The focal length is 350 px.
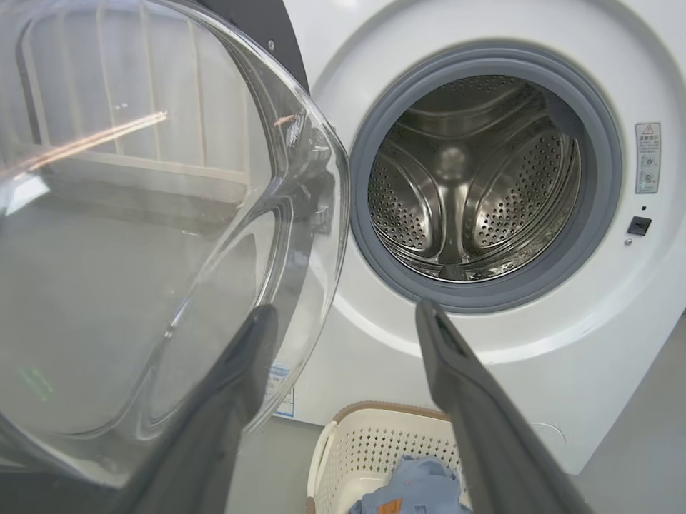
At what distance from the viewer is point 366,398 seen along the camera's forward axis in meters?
0.566

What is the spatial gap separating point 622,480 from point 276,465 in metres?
0.594

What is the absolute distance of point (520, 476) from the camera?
2.40 inches

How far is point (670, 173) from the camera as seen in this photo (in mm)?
366

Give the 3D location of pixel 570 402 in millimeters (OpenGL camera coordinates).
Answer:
(328, -211, -497)

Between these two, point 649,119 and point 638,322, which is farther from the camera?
point 638,322

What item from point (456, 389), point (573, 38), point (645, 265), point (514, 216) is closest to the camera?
point (456, 389)

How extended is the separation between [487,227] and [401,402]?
413 mm

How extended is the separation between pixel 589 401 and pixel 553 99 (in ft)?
1.369

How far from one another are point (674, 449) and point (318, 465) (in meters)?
0.724

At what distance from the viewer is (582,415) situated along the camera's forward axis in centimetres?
50.4

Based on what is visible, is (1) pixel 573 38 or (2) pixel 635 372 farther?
(2) pixel 635 372

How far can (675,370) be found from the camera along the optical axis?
87.7 cm

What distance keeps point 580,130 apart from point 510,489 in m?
0.433

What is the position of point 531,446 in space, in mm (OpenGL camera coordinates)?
(35, -35, -65)

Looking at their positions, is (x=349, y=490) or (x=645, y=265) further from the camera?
(x=349, y=490)

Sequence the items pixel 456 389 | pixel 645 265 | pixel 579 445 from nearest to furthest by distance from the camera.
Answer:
pixel 456 389, pixel 645 265, pixel 579 445

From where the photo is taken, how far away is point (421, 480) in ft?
1.581

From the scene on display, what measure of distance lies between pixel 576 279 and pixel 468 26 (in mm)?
328

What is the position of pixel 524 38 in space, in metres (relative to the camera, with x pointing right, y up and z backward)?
(0.183, 0.221, -0.340)

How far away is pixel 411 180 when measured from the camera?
746mm

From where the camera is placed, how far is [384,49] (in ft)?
1.213

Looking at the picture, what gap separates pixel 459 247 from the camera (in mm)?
781
